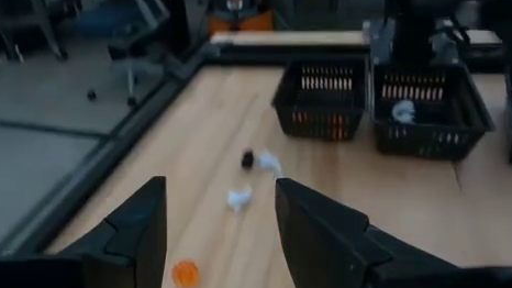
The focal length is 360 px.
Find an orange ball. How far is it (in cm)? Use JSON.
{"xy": [185, 270], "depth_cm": 31.5}
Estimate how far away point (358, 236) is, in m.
0.07
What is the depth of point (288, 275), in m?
0.30
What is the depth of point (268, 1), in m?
2.46
